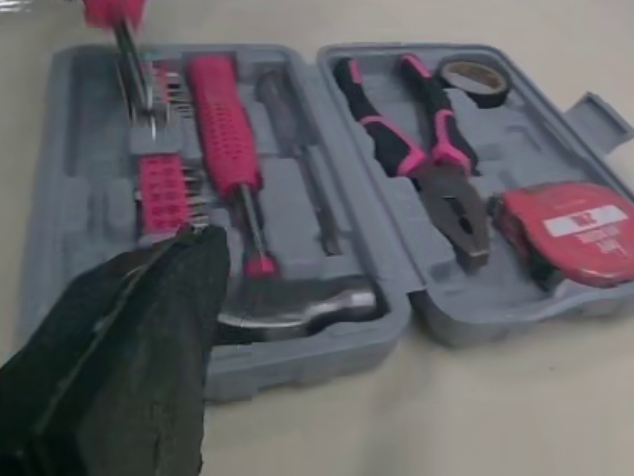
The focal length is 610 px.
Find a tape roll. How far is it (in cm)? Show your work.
Location: (485, 84)
Edges: (443, 64), (507, 96)
Span in the image = √((507 - 443)² + (96 - 64)²) = 72 px
Real span ≈ 4.4 cm
Distance = focal length · real span / span in the image = 610 · 4.4 / 72 = 37.3 cm
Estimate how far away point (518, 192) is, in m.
0.267
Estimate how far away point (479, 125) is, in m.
0.318
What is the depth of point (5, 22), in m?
0.337
